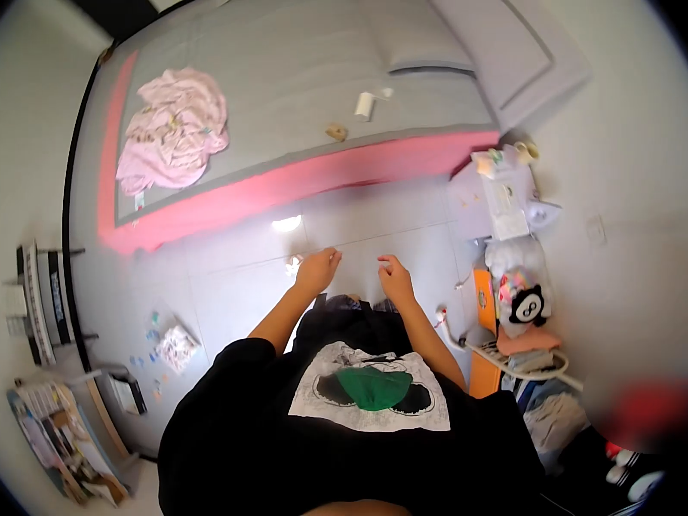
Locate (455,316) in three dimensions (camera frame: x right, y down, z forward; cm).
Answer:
(64.8, 33.9, 140.4)

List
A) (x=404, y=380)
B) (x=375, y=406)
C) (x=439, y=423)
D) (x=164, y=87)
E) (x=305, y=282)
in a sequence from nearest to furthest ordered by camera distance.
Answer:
(x=439, y=423), (x=375, y=406), (x=404, y=380), (x=305, y=282), (x=164, y=87)

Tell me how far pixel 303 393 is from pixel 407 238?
4.263 ft

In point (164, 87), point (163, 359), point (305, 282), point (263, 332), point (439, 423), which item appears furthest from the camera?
point (163, 359)

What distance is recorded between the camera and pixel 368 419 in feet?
0.756

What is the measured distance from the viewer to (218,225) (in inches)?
55.11

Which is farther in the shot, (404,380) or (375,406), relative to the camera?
(404,380)

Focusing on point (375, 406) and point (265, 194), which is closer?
point (375, 406)

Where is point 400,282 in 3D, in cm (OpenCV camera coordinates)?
(11.6, 5.0, 53.0)

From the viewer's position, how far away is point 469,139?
104.7 cm

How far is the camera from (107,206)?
129.3 cm

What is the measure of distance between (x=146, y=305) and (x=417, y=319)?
1758 mm

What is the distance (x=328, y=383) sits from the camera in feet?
0.874

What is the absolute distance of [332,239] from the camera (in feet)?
4.736

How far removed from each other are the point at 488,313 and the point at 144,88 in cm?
227.2

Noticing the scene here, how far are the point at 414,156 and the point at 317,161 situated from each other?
0.461 meters

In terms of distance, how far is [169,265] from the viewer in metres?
1.380

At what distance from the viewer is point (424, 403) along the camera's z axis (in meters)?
0.239

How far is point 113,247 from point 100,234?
0.846 feet

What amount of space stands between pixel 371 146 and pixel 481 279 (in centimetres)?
92.5

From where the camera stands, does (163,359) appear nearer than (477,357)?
No

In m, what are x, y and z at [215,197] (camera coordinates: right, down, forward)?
(-0.626, -0.295, 1.159)

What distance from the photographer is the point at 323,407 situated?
226 mm
